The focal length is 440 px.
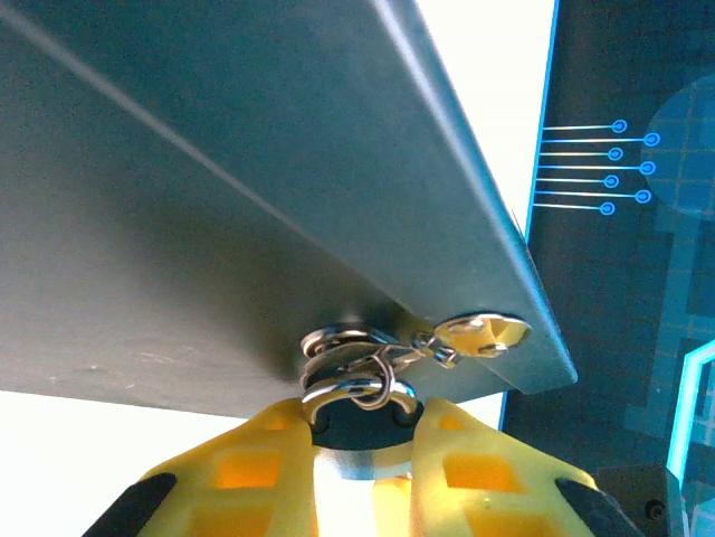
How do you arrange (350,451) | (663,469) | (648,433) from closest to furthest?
1. (350,451)
2. (663,469)
3. (648,433)

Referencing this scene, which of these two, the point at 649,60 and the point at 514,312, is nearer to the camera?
the point at 514,312

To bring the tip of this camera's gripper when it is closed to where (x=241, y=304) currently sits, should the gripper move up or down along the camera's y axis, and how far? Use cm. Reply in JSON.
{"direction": "up", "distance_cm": 2.7}

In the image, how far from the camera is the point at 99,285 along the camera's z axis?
73mm

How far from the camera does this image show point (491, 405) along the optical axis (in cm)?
54.8

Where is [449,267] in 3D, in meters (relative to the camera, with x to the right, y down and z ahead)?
(0.014, 0.000, 0.068)

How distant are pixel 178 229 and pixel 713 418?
0.680 meters

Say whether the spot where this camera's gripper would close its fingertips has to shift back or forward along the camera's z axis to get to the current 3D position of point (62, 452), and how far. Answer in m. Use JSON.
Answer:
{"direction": "forward", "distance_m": 0.037}

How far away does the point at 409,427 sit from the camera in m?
0.081

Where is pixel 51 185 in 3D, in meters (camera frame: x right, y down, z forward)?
(-0.037, -0.010, 0.051)

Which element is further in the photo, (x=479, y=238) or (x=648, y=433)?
(x=648, y=433)

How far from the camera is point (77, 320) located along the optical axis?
8.4cm

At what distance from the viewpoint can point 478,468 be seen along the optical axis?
0.066 meters

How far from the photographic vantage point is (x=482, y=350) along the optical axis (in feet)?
0.299

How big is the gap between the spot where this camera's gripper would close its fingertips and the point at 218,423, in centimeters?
11.0

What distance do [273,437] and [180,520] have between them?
0.072ft

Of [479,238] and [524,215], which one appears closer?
[479,238]

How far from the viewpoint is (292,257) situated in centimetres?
6.9

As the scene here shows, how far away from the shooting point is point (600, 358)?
0.592 meters

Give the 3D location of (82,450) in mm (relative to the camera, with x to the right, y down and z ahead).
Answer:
(-86, 57, 135)

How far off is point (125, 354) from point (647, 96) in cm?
67.9

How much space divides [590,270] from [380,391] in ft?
1.996

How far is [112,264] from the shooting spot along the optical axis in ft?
0.222

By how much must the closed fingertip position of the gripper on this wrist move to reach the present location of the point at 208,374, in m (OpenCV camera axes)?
(-0.041, -0.006, 0.023)

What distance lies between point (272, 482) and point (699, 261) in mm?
642

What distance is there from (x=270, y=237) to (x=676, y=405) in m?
0.662

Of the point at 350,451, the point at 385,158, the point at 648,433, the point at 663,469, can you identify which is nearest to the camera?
the point at 385,158
